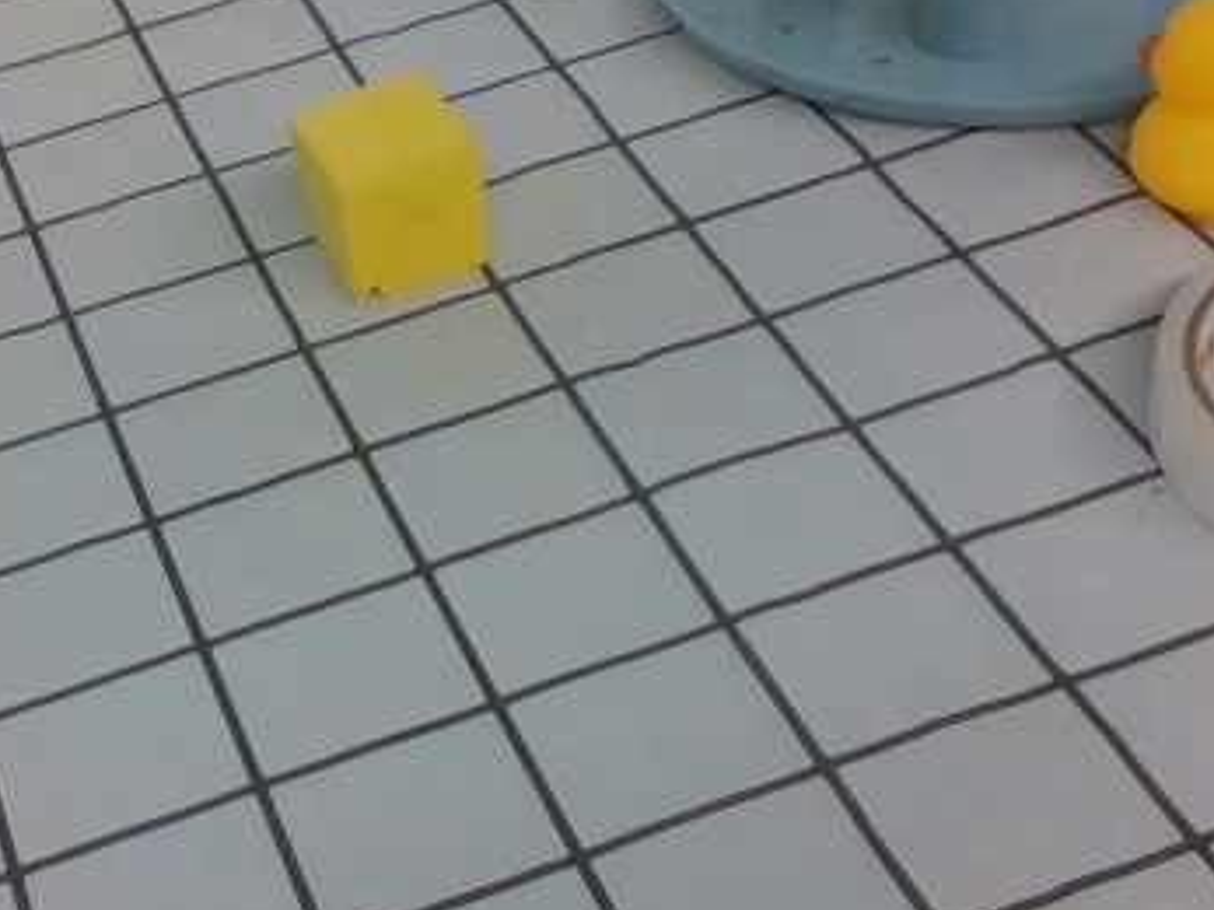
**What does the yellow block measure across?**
43 mm

